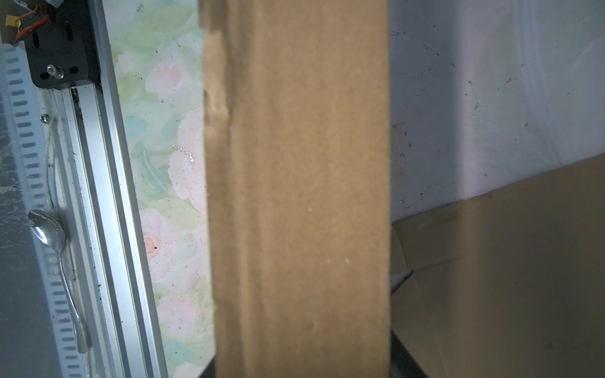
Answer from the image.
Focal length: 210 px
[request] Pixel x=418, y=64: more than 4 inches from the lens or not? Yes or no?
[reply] yes
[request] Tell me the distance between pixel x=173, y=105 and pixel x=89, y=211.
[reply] Best guess: 6.1 inches.
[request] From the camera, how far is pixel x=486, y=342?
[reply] About 8.6 inches from the camera.
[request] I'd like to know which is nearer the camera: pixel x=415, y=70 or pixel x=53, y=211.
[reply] Looks like pixel x=415, y=70.
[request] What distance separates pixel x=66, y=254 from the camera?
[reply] Close to 9.9 inches.
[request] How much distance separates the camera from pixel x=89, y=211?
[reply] The depth is 9.7 inches.
